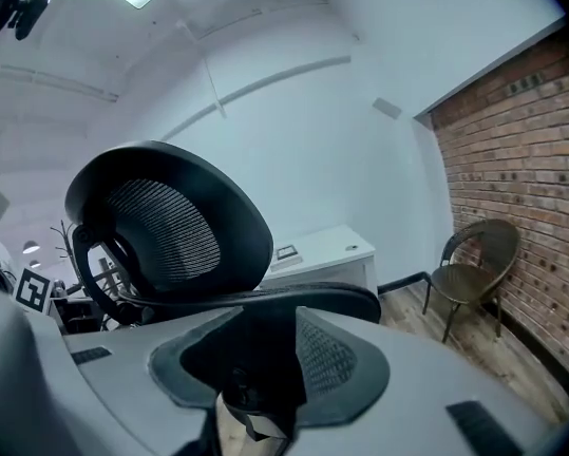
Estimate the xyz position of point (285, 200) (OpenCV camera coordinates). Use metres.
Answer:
(0.010, -0.235, 1.322)

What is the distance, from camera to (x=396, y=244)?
128.6 cm

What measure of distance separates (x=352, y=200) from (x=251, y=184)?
0.850m

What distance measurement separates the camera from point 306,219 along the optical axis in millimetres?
1337

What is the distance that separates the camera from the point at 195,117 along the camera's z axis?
122.1cm

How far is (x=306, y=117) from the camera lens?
45.54 inches

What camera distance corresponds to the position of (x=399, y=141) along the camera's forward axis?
1102mm

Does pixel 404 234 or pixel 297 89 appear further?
pixel 404 234

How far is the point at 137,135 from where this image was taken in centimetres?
128.9

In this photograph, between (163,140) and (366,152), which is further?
(163,140)

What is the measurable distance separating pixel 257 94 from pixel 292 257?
139.4 centimetres

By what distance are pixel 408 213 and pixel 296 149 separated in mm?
1105

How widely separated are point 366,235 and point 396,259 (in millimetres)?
391

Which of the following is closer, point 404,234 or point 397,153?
point 397,153

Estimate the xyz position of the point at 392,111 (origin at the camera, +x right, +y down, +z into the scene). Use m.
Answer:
(0.885, -0.934, 0.998)

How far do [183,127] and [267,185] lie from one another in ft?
3.574

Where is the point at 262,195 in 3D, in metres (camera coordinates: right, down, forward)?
(-0.188, -0.277, 1.337)

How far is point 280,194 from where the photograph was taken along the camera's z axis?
131.8 centimetres

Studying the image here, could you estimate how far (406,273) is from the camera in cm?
132.9

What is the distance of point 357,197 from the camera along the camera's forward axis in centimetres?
125.0

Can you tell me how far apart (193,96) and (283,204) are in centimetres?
140.6
